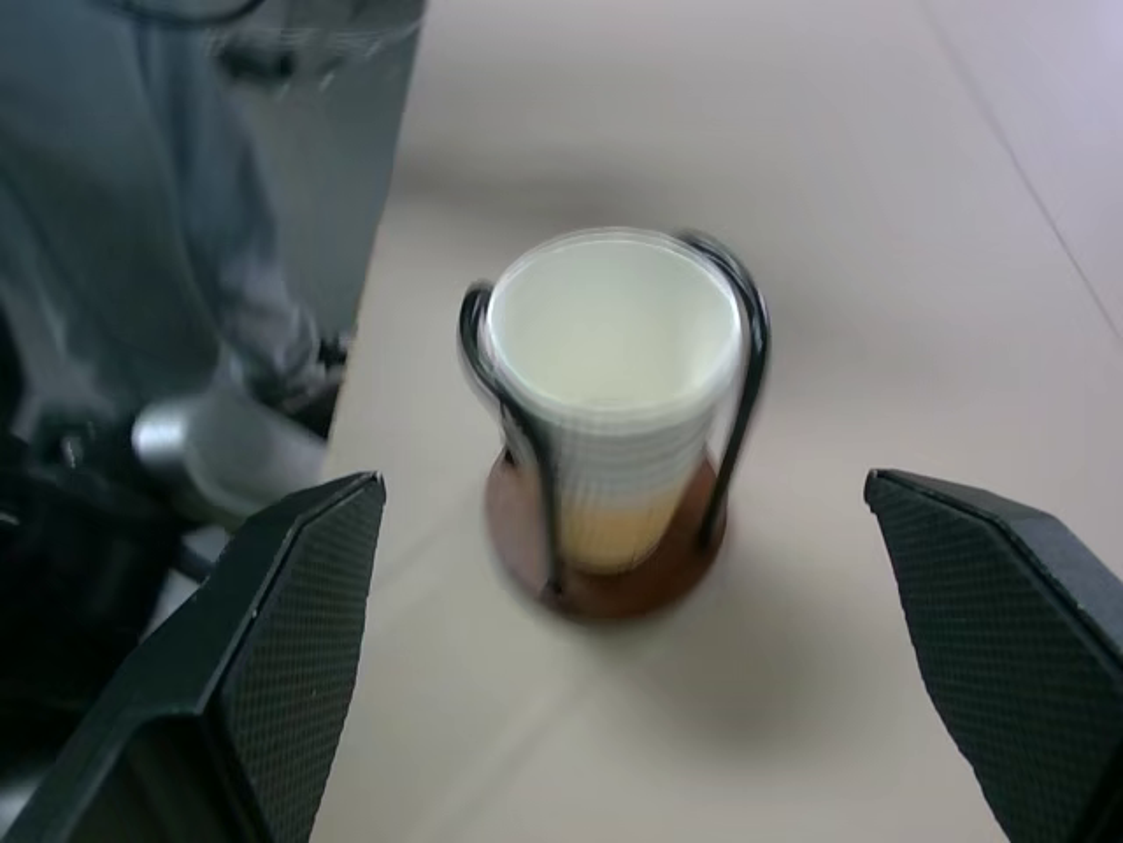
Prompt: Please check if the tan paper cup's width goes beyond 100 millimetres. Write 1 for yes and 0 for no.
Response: 0

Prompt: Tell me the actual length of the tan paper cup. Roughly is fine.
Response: 101 millimetres, roughly.

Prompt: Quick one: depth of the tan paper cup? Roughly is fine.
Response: It's roughly 233 millimetres from the lens.

